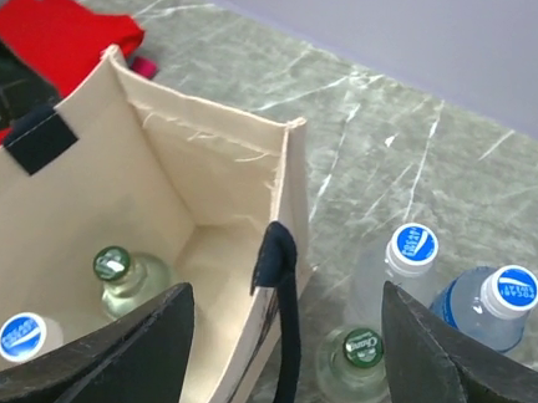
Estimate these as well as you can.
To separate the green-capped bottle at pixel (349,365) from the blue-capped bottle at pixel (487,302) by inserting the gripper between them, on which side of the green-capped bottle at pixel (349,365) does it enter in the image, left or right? right
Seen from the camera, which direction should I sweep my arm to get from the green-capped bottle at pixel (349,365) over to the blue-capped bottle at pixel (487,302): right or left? right
